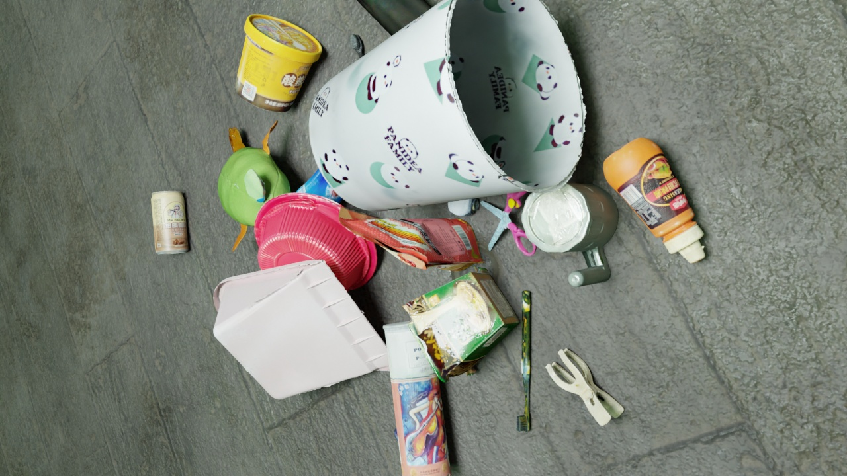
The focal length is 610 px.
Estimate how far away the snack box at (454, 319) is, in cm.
78.6
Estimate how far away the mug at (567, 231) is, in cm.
70.2
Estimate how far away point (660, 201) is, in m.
0.64
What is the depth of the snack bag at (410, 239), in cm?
75.6
